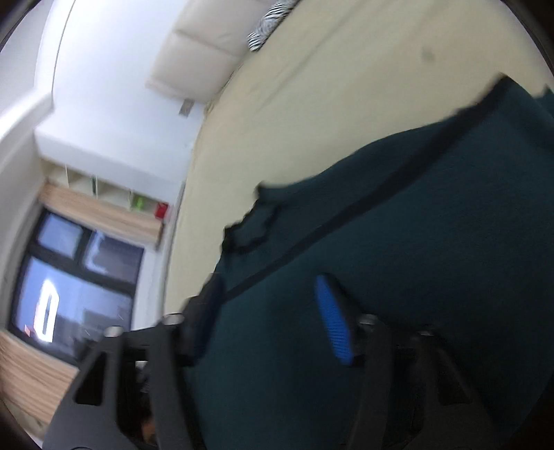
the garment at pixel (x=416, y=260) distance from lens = 7.3 cm
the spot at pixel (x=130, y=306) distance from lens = 188.5 cm
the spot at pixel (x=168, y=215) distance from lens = 217.8 cm
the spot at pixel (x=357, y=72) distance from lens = 18.7 cm
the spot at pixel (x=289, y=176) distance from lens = 25.0 cm
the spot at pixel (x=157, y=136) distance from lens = 166.3 cm
